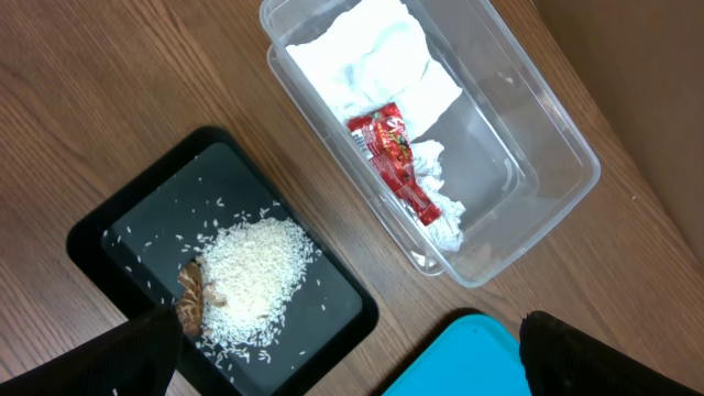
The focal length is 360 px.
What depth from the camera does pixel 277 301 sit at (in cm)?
39.2

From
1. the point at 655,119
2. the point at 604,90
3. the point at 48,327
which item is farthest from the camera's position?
the point at 604,90

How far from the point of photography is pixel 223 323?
1.253 ft

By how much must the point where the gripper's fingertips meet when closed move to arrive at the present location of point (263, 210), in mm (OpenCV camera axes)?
(-99, -22, 297)

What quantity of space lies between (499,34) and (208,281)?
15.19 inches

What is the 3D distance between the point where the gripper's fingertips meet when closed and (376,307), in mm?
329

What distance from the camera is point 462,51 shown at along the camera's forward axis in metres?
0.410

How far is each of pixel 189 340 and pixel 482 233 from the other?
13.62 inches

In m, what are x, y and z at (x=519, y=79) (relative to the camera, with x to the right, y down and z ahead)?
(0.164, -0.119, 0.352)

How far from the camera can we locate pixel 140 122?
37.5 centimetres

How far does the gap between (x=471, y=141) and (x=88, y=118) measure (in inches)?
16.67

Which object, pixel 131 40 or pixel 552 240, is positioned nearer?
pixel 131 40

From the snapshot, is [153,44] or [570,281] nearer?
[153,44]

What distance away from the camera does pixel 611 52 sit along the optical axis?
419 mm

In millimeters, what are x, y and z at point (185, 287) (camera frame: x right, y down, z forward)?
(-170, 88, 358)

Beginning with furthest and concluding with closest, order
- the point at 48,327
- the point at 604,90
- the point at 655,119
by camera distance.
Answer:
1. the point at 604,90
2. the point at 655,119
3. the point at 48,327

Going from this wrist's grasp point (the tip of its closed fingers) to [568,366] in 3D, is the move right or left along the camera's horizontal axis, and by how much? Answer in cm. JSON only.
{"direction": "right", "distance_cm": 4.7}

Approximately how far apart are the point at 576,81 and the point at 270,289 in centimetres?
46.6

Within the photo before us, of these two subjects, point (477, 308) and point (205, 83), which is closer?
point (205, 83)

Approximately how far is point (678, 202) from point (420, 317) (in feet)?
1.217

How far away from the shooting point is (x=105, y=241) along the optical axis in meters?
0.367

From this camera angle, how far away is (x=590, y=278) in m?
0.460

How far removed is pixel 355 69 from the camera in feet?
1.288

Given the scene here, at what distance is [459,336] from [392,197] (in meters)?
0.212

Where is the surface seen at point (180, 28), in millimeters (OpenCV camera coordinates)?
(-188, -186, 384)

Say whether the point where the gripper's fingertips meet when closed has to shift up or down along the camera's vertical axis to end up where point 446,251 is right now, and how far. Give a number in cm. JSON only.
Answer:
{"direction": "down", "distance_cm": 2.3}

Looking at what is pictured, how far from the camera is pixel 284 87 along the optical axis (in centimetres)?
39.9
